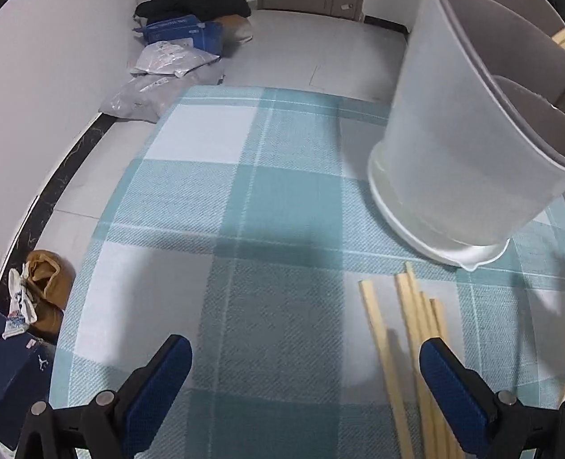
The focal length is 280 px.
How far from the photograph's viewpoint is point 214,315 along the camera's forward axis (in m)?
0.130

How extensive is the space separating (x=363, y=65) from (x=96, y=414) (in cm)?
153.9

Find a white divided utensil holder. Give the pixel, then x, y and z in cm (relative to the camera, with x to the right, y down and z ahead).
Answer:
(474, 146), at (7.4, -3.5, 8.6)

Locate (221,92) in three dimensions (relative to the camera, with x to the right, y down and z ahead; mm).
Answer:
(-59, -132, 237)

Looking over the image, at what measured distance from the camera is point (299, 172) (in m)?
0.184

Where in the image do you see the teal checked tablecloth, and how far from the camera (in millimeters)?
(259, 227), 159 millimeters

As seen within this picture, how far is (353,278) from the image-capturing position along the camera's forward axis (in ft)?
0.473

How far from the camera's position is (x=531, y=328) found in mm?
125

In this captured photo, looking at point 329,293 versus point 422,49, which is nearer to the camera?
point 422,49

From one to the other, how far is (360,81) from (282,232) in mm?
1213

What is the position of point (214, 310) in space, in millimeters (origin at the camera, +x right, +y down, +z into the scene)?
(-35, 40, 131)

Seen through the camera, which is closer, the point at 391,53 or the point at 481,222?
the point at 481,222

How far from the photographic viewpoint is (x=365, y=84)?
1.082 m

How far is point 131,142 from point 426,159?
98.4 cm

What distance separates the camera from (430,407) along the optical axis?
4.04 inches

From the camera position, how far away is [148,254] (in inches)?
5.74

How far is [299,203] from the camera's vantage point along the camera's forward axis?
170mm

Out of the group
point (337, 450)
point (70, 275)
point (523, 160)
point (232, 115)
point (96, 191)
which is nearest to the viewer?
point (523, 160)

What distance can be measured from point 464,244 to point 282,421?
13.5 cm
